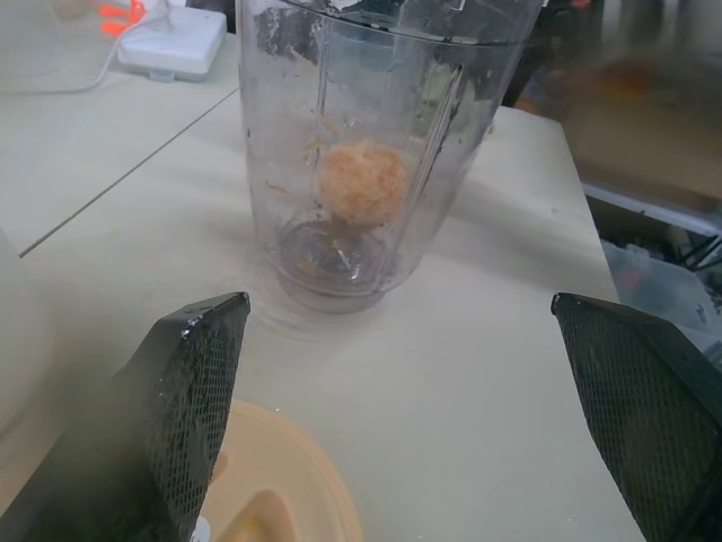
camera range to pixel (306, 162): 7 in.
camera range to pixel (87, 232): 11 in.
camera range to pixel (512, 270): 13 in.
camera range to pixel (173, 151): 14 in.
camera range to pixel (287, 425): 7 in.
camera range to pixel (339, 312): 10 in.
